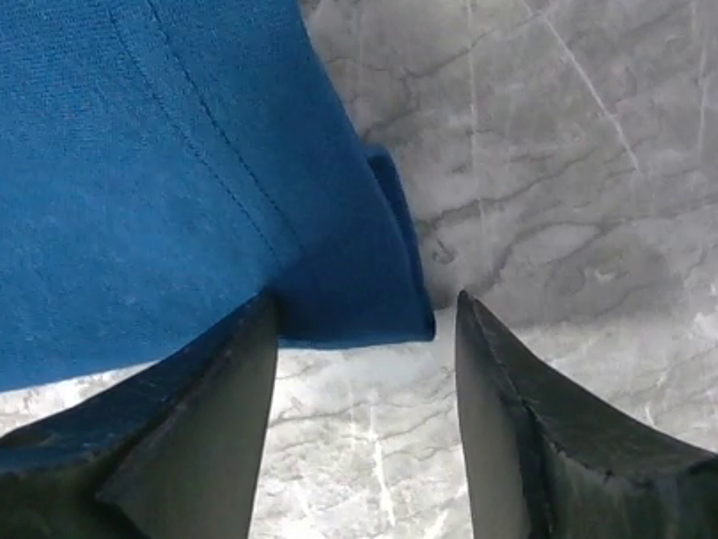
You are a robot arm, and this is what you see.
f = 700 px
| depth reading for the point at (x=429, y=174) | 13.3 cm |
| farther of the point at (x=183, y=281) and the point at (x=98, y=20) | The point at (x=183, y=281) |
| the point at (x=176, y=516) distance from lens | 8.5 cm |
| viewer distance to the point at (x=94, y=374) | 16.2 cm |
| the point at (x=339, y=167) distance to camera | 12.2 cm |
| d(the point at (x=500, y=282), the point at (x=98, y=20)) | 8.9 cm |
